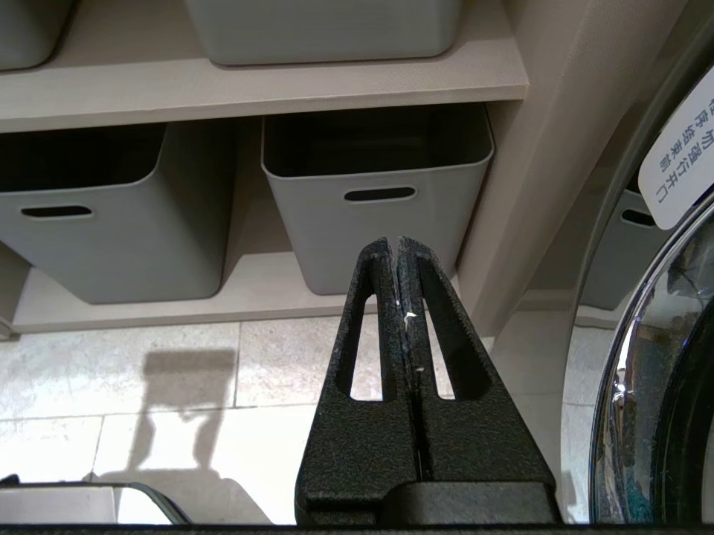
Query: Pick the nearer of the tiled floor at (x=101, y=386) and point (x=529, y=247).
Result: point (x=529, y=247)
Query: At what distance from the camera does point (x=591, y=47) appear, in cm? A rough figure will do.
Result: 34
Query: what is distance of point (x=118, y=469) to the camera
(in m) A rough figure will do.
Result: 0.71
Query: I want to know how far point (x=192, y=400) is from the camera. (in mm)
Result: 760
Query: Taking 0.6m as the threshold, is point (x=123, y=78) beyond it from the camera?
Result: No
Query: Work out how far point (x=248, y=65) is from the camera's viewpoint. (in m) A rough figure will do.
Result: 0.45
